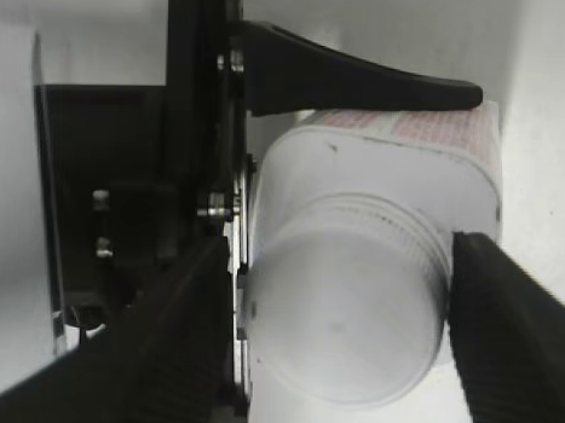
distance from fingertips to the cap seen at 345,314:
10 mm.
